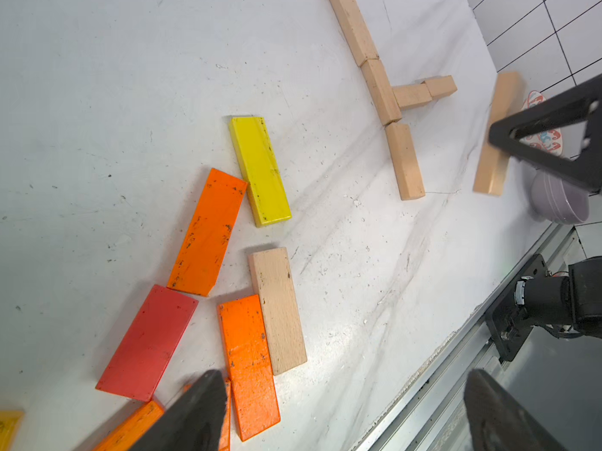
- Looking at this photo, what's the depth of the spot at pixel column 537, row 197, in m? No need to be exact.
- 0.46 meters
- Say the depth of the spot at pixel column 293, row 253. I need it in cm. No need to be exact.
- 26 centimeters
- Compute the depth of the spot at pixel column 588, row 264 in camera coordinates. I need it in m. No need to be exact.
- 0.31 meters
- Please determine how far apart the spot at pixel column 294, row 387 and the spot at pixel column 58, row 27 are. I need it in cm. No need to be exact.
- 30 centimeters
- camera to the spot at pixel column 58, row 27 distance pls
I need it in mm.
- 221 millimeters
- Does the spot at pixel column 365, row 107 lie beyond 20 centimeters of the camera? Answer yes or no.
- yes
